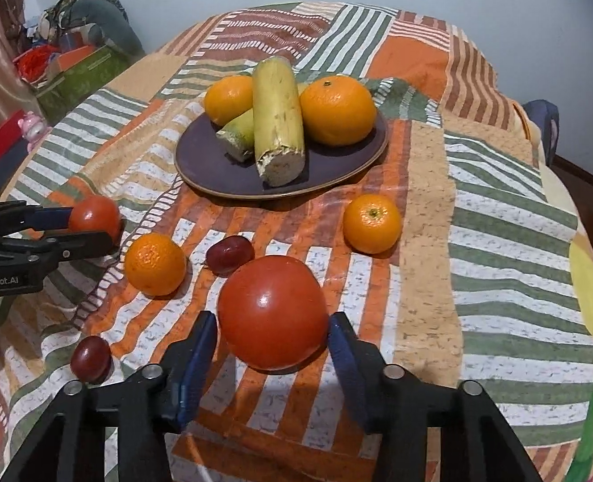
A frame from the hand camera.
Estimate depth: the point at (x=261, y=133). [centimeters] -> 18.1 cm.
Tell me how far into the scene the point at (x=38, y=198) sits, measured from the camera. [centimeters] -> 24.2 cm.
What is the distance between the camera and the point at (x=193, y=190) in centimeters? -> 20.3 cm.
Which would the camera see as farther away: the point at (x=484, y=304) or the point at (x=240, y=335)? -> The point at (x=484, y=304).
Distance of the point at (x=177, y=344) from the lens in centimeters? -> 8.8 cm.
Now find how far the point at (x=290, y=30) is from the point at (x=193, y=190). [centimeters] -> 36.8 cm.
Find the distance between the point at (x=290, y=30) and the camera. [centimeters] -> 37.0 cm.
